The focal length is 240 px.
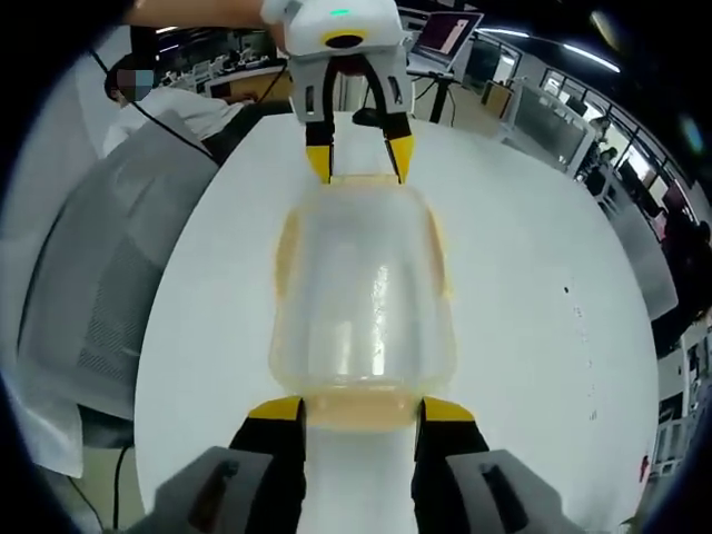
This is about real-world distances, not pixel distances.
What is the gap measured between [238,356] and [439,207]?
0.322 meters

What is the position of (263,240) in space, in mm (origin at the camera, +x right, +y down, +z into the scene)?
(-114, -51, 265)

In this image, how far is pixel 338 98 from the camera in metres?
1.483

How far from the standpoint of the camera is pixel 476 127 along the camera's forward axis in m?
2.412

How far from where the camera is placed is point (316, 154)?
0.182 m

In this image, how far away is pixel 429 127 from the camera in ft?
1.579

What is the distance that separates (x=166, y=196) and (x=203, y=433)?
1.075ft

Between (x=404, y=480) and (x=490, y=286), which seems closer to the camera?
(x=404, y=480)

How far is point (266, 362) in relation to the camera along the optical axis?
0.653ft

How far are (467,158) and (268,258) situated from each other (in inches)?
17.63

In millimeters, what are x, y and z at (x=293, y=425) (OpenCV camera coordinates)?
(-25, 56, 78)

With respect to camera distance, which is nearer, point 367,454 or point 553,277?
point 367,454

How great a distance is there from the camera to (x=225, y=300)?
0.735ft

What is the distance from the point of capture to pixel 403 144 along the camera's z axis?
17.2cm

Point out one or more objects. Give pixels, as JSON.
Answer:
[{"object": "open laptop", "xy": [451, 41]}, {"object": "grey mesh chair", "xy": [96, 300]}]

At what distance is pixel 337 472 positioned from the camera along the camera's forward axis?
0.508ft

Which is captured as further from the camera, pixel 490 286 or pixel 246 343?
pixel 490 286

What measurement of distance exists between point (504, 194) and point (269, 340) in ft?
1.511
